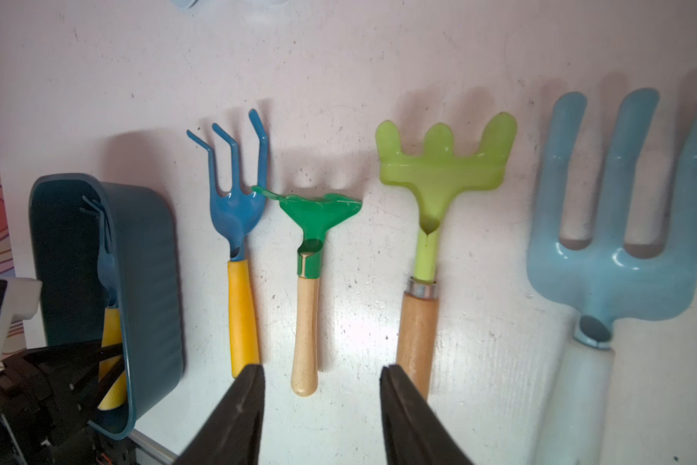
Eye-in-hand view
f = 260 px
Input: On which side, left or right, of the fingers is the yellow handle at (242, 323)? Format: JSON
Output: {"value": "left"}
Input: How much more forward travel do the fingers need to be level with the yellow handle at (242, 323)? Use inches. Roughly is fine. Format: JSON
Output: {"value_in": 4}
